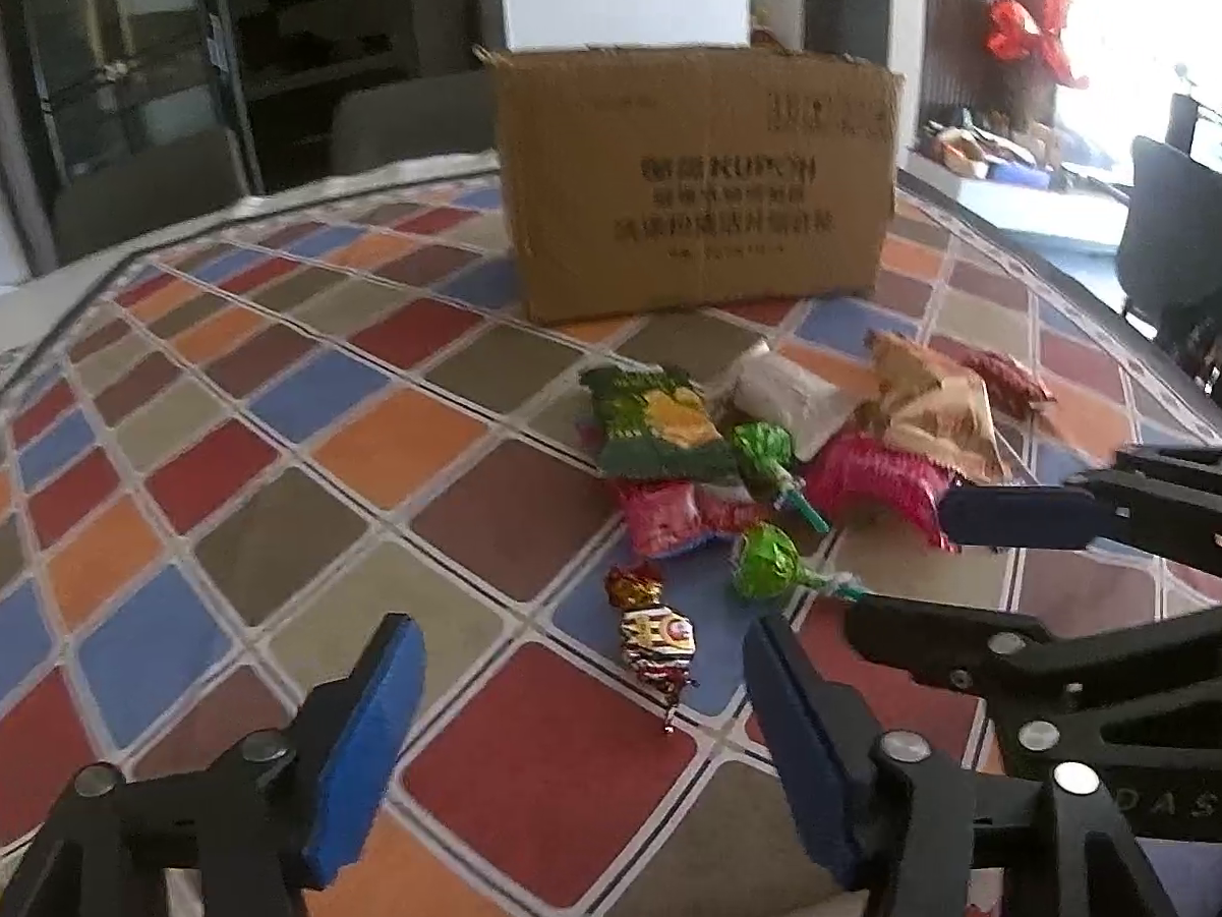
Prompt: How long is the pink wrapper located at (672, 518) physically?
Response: 50 mm

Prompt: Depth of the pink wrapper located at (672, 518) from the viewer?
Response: 219 mm

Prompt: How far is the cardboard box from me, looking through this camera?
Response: 298 mm

